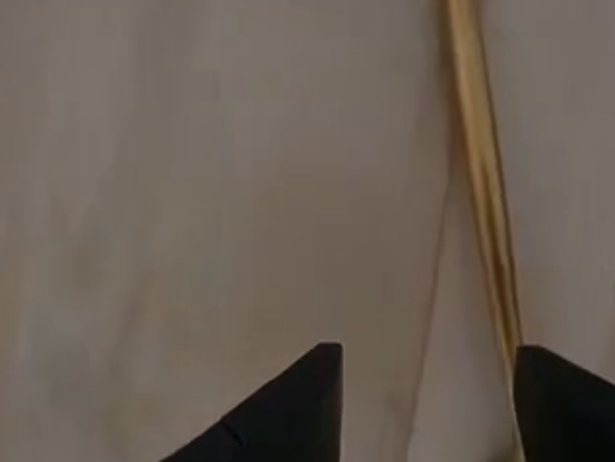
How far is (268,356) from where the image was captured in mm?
149

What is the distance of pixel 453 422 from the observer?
0.151 meters

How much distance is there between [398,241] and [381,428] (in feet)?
0.150

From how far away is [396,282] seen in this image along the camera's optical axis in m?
0.149

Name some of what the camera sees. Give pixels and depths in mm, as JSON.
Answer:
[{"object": "gold fork", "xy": [478, 187], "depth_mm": 147}]

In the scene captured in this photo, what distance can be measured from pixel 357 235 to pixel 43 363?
0.077 meters

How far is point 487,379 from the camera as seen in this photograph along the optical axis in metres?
0.150

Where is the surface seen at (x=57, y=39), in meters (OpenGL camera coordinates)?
(-0.053, 0.041, -0.144)

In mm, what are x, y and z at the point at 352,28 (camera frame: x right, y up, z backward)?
(11, 46, -146)

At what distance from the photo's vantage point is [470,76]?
14.5 cm

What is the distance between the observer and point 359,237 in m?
0.148

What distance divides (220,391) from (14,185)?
64mm

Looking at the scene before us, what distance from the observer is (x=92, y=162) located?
145 mm

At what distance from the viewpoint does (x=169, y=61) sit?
145 millimetres

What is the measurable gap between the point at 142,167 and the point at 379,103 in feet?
0.182
